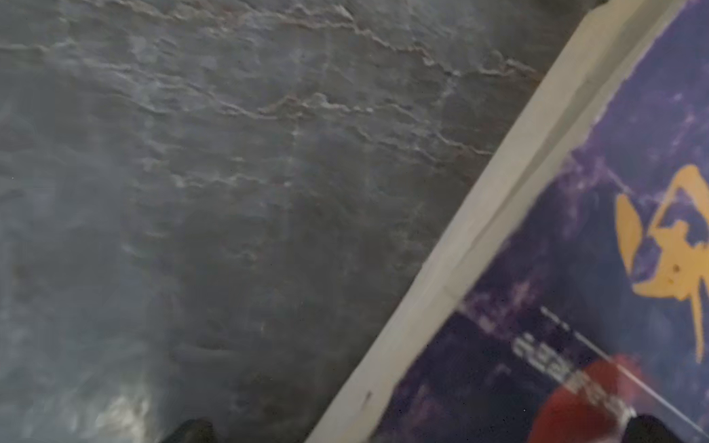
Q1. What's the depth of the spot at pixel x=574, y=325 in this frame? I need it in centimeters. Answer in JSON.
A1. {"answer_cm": 9.0}

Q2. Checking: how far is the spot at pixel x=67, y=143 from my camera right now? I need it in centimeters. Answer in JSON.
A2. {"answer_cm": 10.2}

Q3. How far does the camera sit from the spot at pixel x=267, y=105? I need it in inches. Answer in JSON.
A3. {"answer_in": 4.1}

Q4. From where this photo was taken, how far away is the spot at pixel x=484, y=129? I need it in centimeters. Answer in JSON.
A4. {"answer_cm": 10.9}

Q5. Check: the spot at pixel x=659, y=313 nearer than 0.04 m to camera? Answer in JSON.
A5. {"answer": false}

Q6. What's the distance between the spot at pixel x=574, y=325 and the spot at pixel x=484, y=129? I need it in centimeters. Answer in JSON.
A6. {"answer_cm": 4.7}

